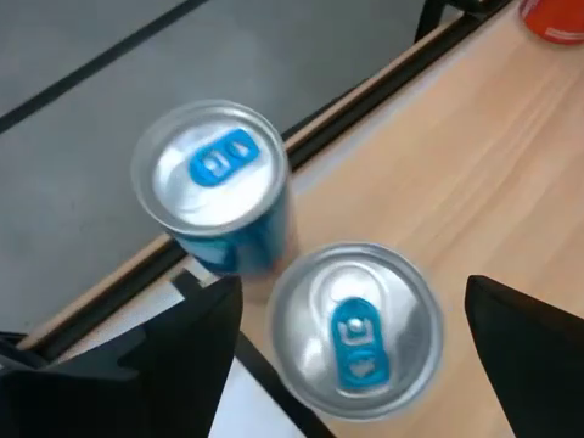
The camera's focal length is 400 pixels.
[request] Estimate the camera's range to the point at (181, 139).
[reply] 6 inches
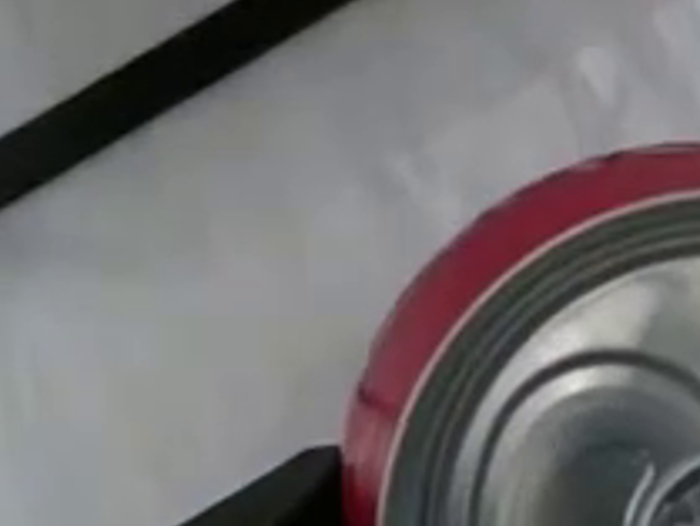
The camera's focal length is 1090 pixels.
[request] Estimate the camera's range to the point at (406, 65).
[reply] 8 inches
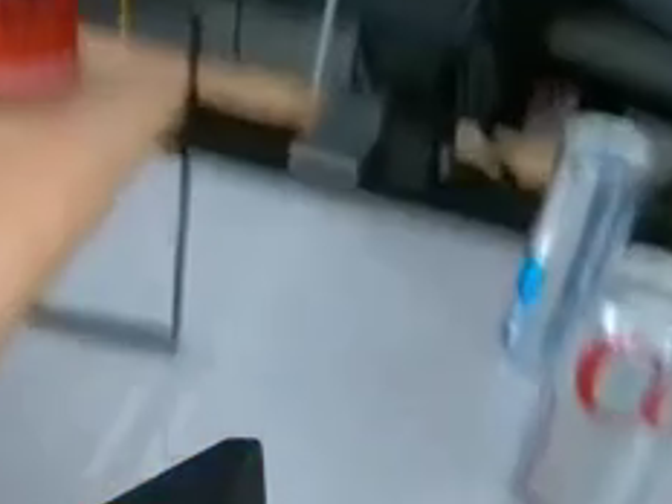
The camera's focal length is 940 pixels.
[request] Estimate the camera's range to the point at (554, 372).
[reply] 17 inches
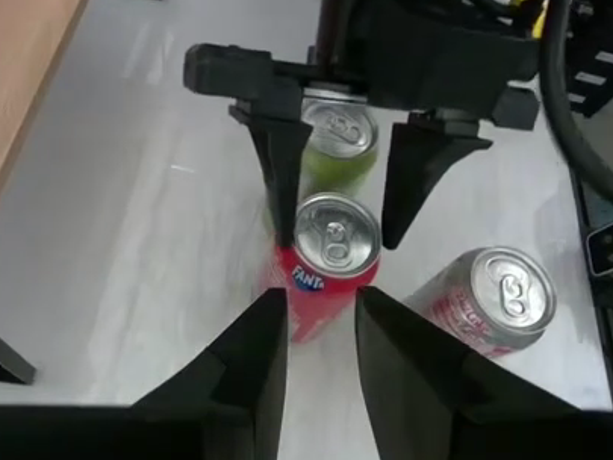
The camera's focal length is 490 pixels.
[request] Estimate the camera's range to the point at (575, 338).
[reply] 17 inches
